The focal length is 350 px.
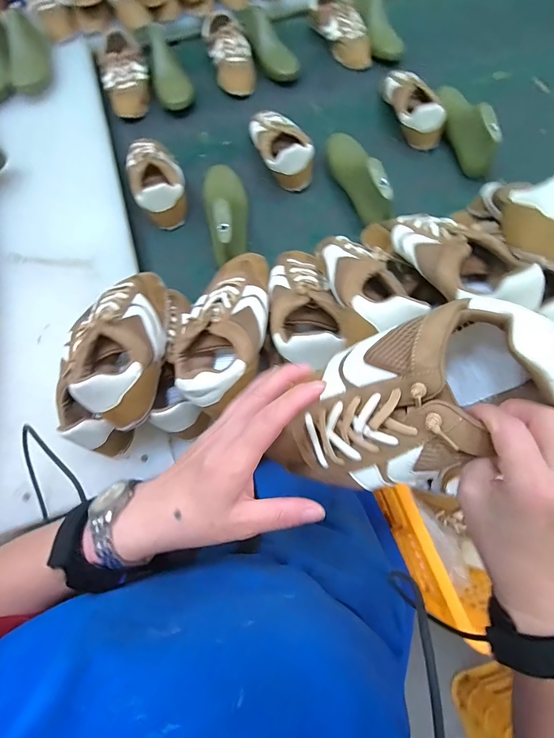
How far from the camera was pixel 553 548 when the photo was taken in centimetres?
19.0

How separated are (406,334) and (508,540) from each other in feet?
0.450

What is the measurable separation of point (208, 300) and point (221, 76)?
2.398ft

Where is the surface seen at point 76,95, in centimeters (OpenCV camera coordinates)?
(-45.6, -62.4, 79.8)

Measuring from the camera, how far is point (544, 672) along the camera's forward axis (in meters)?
0.202

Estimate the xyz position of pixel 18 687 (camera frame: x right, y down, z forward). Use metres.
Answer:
(-0.121, 0.149, 0.164)

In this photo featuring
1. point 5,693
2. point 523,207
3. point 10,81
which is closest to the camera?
point 5,693

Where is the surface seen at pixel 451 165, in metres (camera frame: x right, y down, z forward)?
(0.364, -0.423, 0.730)

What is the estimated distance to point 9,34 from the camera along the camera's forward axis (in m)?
0.771

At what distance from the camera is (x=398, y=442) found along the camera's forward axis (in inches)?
9.27

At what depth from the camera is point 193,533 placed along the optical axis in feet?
0.706

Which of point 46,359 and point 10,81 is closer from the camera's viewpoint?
point 46,359

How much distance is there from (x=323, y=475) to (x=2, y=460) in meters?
0.465

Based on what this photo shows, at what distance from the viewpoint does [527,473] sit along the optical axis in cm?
19.1

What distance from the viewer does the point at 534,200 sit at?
0.338 meters

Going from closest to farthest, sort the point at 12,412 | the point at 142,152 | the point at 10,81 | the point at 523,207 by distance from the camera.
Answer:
the point at 523,207 < the point at 12,412 < the point at 142,152 < the point at 10,81

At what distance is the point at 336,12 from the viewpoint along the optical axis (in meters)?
0.868

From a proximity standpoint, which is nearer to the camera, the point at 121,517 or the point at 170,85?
the point at 121,517

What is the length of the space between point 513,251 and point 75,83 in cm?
100.0

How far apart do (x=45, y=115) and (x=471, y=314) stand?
3.152ft

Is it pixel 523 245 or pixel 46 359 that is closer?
pixel 523 245

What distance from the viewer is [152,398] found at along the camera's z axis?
41.0 cm

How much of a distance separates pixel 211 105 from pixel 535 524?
1.023 m
